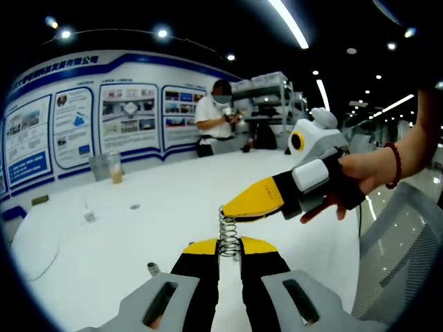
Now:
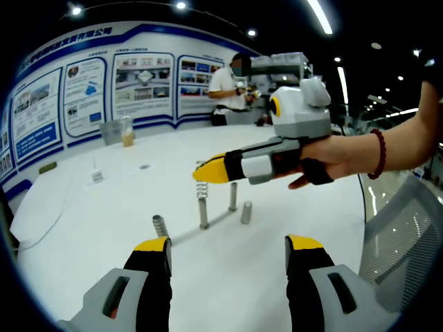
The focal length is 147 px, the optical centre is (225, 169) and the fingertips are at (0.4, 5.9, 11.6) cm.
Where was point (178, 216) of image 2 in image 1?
[171, 260]
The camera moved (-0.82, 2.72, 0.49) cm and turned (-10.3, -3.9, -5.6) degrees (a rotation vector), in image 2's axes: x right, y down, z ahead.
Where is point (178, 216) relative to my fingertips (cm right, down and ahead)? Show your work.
Same point in image 1: (171, 260)
Lens distortion: too large to triangulate
Depth ≈ 25.0 cm
Right of the camera ≈ -8.6 cm
Down from the camera ≈ 8.7 cm
Offset = (right, down, depth) - fingertips = (-8.6, 8.7, 25.0) - (0.4, 5.9, 11.6) = (-9.0, 2.8, 13.4) cm
Would the fingertips close on that exact spot? no
